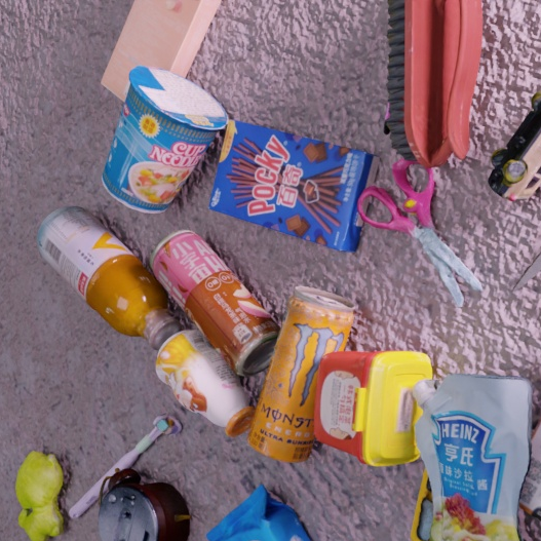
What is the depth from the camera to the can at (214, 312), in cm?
86.7
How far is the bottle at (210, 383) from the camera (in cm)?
87.2
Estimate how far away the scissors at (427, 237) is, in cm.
76.4
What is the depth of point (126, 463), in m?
0.967
